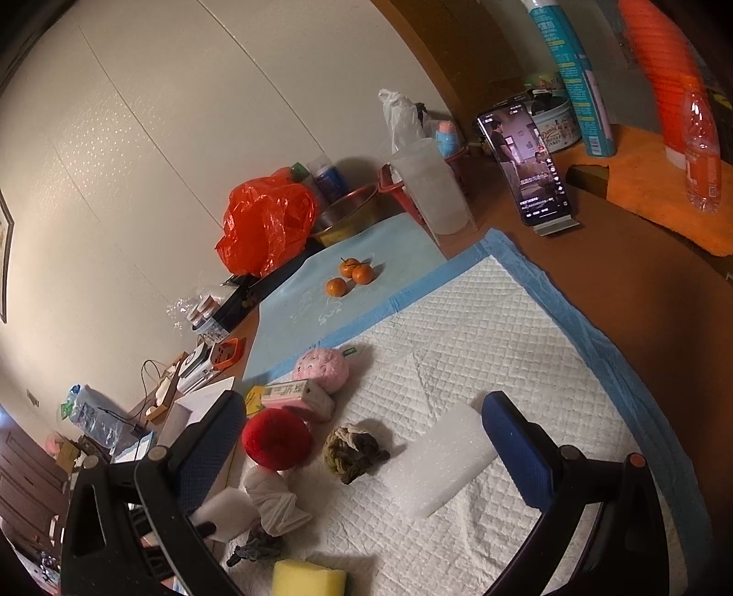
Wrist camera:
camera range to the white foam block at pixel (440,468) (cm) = 17.6
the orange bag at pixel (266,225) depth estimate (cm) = 58.1
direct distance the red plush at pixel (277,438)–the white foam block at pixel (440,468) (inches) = 6.2
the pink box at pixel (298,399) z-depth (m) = 0.266
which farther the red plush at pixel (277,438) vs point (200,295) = point (200,295)
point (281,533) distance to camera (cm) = 18.2
